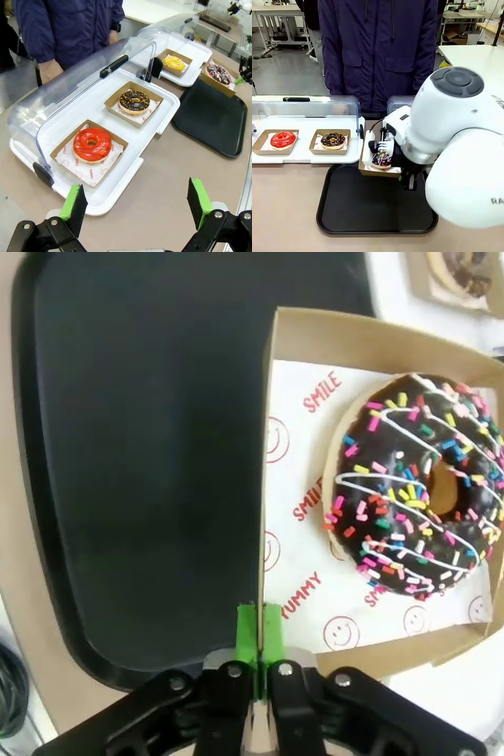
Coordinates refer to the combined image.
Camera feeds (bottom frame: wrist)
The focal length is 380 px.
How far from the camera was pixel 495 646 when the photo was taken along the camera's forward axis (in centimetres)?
31.4

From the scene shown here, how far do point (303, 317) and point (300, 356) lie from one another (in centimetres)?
2.4

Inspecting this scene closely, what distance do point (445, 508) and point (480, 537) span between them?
0.021 meters

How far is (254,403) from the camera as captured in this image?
0.235 meters

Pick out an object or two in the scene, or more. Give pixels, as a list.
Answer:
- cardboard holder (271, 462)

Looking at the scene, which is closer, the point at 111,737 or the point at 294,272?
the point at 111,737

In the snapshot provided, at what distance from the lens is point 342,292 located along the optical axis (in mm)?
235

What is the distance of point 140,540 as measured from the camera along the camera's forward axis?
9.18 inches

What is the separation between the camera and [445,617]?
18.8cm

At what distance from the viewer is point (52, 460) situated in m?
0.214

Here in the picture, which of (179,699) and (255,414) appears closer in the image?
(179,699)

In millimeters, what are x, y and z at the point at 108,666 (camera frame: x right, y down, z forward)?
(-100, 114, 239)

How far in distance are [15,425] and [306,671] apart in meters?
0.220

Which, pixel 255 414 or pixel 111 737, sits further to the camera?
pixel 255 414

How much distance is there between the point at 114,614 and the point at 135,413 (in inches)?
5.18

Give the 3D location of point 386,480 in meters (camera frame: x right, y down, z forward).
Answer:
(0.049, -0.009, 0.133)

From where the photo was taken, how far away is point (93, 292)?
202 mm

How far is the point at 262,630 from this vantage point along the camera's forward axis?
0.398 ft
